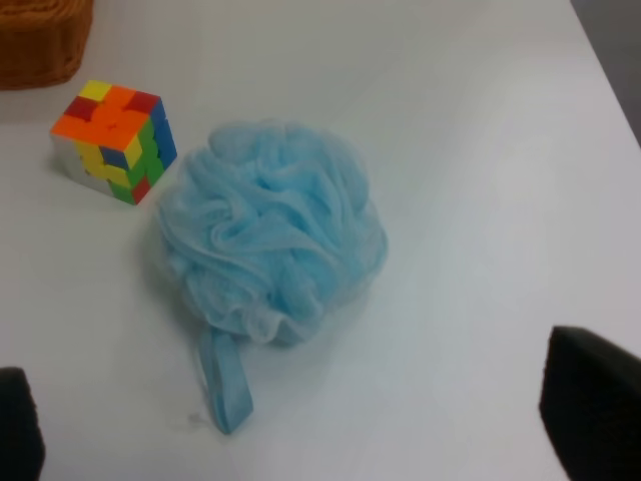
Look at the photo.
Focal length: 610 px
Is the surface at x=399, y=84 in front of the surface at x=351, y=365, as seen from the camera? Return JSON.
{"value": false}
Give me the range from the camera to the surface at x=462, y=262. Use centimeters. Return JSON.
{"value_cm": 35.0}
What's the z-distance of the soft blue bath puff seen at x=270, y=229 from the camera? Use centimeters. Return JSON.
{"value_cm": 28.9}
Depth check: which is nearer the camera, the surface at x=340, y=65 or the surface at x=191, y=423? Return JSON.
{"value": "surface at x=191, y=423"}
What's the as-the-crow-flies distance from the surface at x=461, y=400 to the soft blue bath puff seen at x=270, y=229? Use centimeters. Return JSON.
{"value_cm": 12.5}
